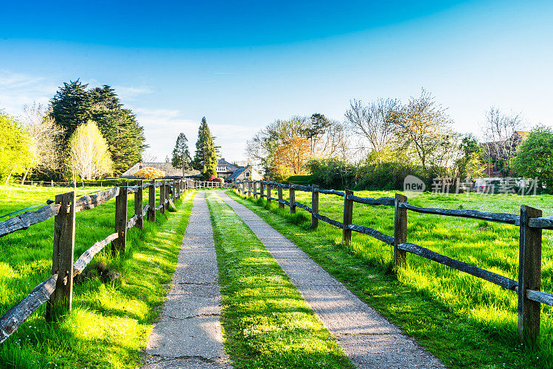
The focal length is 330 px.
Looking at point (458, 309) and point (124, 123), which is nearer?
point (458, 309)

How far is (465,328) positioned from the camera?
3.49 meters

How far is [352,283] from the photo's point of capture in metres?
4.98

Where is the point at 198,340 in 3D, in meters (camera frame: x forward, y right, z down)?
(3.15, -0.74, 1.49)

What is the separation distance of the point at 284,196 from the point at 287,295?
54.9 feet

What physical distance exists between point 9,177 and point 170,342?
39038mm

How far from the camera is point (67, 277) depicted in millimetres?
3411

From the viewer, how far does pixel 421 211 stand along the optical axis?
203 inches

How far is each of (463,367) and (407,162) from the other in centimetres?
2941

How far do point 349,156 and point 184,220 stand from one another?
30.0m

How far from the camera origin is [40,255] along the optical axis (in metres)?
5.34

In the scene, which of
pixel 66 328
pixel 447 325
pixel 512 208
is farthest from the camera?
pixel 512 208

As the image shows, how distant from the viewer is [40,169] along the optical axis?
5397 cm

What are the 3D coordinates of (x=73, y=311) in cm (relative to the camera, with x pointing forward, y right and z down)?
(324, -200, 125)

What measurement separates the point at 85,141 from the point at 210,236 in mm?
50247

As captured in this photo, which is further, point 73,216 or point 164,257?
point 164,257

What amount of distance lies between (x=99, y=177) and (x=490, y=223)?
59.3 metres

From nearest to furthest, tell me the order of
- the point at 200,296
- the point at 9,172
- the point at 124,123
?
the point at 200,296, the point at 9,172, the point at 124,123

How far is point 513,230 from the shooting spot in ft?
27.2

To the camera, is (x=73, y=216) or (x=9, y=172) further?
(x=9, y=172)

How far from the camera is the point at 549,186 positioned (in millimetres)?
31706

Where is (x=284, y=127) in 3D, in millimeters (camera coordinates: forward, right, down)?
(51634, 1189, -8772)

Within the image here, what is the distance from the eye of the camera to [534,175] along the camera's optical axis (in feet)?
105
